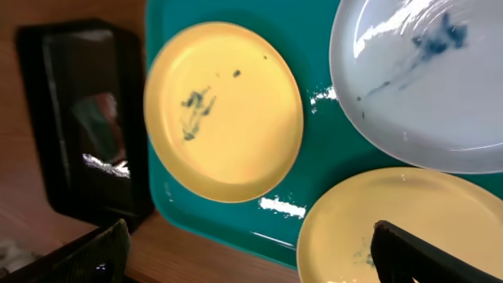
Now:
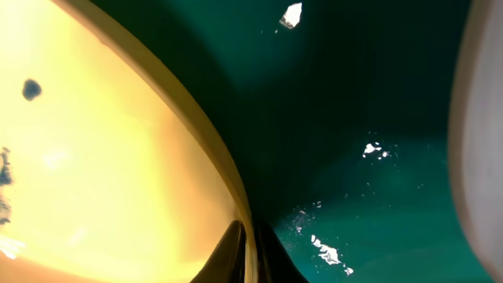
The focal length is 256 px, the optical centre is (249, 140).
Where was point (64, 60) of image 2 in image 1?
[244, 55]
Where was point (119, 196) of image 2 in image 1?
[235, 109]
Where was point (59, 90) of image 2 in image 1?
[237, 64]
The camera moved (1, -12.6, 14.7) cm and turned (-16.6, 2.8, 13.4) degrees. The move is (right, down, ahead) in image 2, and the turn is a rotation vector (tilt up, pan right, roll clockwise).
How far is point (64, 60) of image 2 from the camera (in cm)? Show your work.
Same point in image 1: (244, 55)
Lens distortion: small
Corrected for the turn = (244, 55) rotated by (16.6, -2.8, -13.4) degrees = (197, -33)
Disparity in x = 197 − 64 = 133 px
Pixels from centre = 197 − 249 = -52 px
Depth = (focal length × move right − pixels from centre × move ahead) / disparity = (256 × 1 − (-52) × 14.7) / 133 = (256 − (-764.4)) / 133 = 1020.4 / 133 = 7.7 cm
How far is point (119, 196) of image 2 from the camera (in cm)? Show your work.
Same point in image 1: (235, 109)
Lens distortion: small
Corrected for the turn = (235, 109) rotated by (16.6, -2.8, -13.4) degrees = (204, 35)
Disparity in y = 35 − 196 = -161 px
Pixels from centre = 35 − 140 = -105 px
Depth = (focal length × move down − pixels from centre × move ahead) / disparity = (256 × (-12.6) − (-105) × 14.7) / (-161) = (-3225.6 − (-1543.5)) / (-161) = -1682.1 / (-161) = 10.4 cm
